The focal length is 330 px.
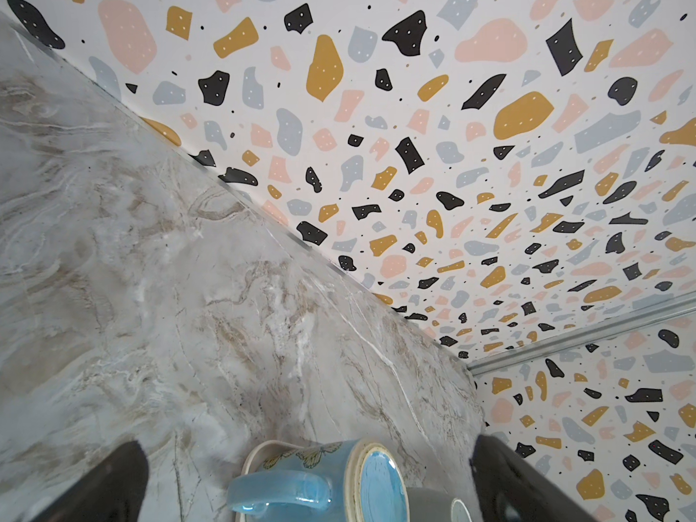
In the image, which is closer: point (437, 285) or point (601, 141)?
point (601, 141)

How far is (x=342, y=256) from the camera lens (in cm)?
61.2

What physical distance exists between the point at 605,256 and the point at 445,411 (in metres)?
0.403

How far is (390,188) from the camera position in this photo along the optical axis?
1.678 feet

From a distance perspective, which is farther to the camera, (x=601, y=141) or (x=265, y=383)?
(x=601, y=141)

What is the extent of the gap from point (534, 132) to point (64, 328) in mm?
551

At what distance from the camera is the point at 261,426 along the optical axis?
1.075ft

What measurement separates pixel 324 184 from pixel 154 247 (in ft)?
0.841

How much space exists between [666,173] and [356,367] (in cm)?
52.1

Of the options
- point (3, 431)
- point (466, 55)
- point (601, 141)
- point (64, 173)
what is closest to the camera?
point (3, 431)

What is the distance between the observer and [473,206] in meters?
0.554

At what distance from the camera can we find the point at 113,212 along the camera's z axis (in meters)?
0.292

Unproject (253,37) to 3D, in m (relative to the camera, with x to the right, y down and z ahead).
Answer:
(-0.101, -0.219, 0.345)

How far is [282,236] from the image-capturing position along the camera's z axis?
19.40 inches

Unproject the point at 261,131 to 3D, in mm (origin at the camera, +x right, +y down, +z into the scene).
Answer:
(-114, -156, 422)

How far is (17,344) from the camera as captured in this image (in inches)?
7.86

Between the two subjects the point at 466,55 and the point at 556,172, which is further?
the point at 556,172

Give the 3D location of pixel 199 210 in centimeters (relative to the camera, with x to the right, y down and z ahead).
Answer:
(-18.0, -5.6, 38.1)

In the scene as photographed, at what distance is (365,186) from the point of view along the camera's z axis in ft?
1.649

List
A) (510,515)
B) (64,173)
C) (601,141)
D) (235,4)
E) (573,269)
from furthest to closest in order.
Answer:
(573,269), (601,141), (235,4), (64,173), (510,515)

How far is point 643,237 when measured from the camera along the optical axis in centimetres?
64.1

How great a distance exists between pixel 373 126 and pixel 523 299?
53.2 centimetres

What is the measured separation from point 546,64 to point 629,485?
2.558ft
